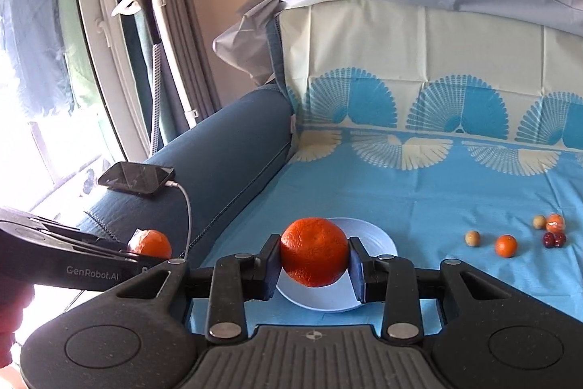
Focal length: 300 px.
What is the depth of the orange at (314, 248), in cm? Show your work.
Real size: about 3.2 cm
Endpoints: (314, 217), (314, 287)
Size in the image = 287 - 217 = 70 px
Distance = focal length * real size / size in the image = 300 * 3.2 / 70 = 13.7 cm
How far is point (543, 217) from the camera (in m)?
0.425
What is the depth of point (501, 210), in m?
0.495
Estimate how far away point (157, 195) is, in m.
0.448
